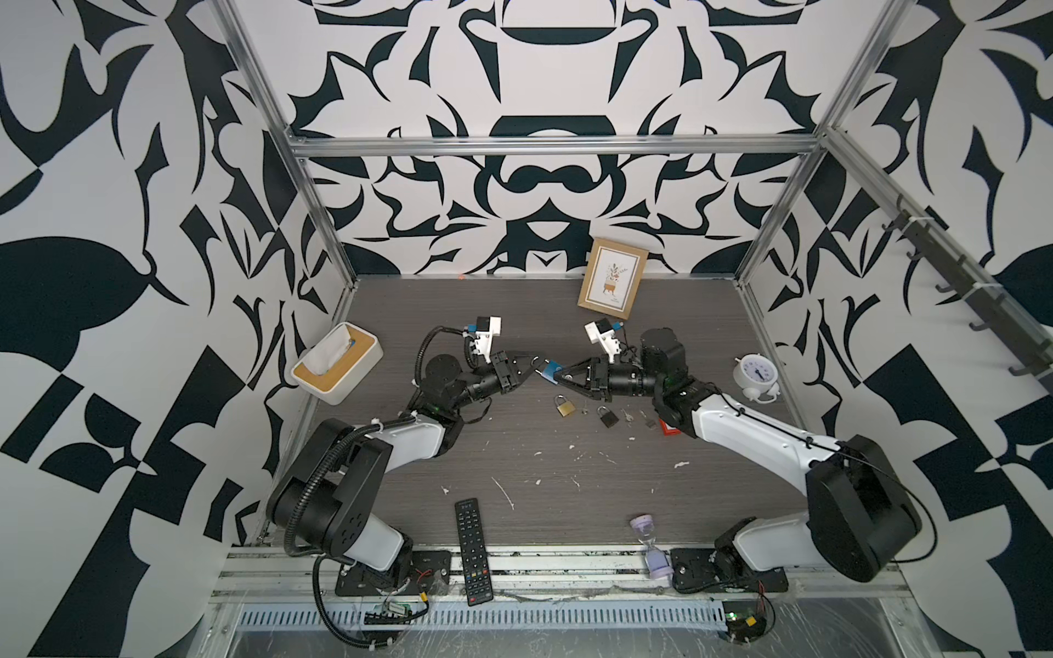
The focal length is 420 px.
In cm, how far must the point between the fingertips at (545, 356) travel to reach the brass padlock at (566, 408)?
24.6
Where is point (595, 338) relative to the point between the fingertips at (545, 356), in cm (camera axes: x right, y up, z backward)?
9.2, 3.3, 1.1
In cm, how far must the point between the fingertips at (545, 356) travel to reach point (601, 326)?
11.8
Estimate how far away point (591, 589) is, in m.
0.74
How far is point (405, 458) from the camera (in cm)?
58.0
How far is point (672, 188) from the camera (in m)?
1.07
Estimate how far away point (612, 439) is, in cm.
92.7
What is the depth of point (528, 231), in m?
1.18
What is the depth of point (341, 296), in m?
1.26
